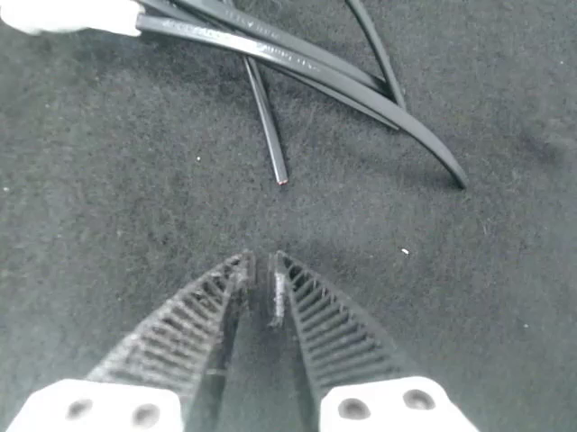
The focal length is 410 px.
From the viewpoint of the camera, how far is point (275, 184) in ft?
0.453

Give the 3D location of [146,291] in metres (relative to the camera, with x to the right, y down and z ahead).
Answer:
(-0.043, 0.025, 0.129)

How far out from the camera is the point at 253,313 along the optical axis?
13.3 cm

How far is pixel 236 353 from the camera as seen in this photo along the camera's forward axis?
0.132m

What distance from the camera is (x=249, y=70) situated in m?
0.138

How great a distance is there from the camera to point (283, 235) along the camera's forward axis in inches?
5.39

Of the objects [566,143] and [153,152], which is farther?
[566,143]

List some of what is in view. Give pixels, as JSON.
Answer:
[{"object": "black plug cords", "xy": [297, 54]}]

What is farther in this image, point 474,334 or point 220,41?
point 474,334

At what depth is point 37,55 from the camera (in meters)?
0.130

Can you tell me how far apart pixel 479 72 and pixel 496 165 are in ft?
0.116

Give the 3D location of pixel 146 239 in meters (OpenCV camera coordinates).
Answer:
(-0.044, 0.009, 0.130)

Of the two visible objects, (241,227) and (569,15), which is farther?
(569,15)

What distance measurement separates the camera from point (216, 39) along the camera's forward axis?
0.114 meters

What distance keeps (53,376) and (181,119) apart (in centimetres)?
8.8

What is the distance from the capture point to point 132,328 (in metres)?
0.128

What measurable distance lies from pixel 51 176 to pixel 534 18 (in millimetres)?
184
